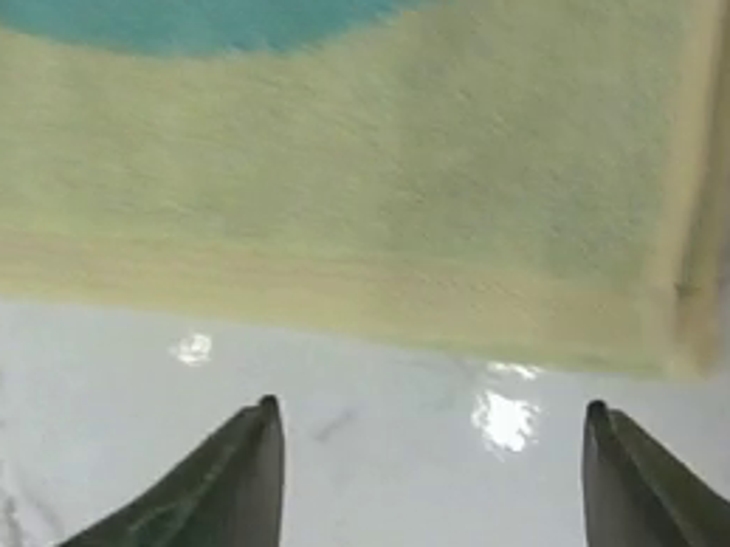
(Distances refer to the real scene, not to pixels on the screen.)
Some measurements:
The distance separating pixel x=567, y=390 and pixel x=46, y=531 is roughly 149 mm.
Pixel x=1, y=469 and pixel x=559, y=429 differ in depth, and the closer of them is pixel x=559, y=429.
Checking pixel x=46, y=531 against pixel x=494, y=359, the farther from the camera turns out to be pixel x=46, y=531.
